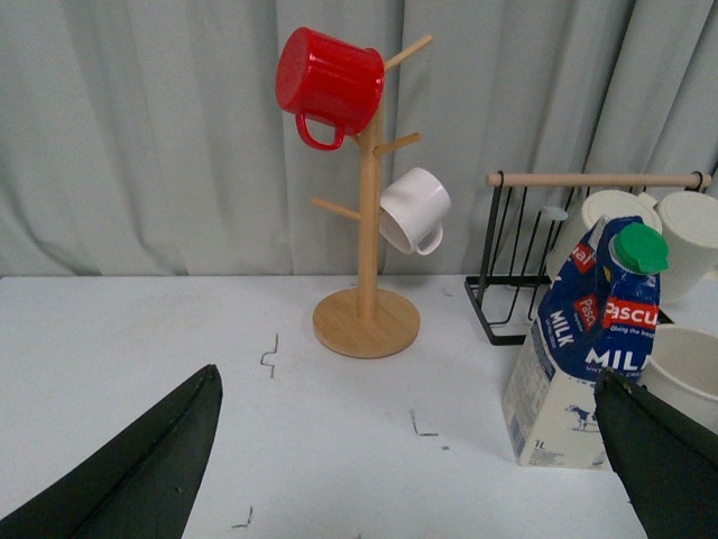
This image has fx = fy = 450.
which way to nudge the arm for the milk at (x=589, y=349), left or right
right
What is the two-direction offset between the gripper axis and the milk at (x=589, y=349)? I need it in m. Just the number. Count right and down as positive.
[0.141, 0.116]
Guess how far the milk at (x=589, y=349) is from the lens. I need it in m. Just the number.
0.288
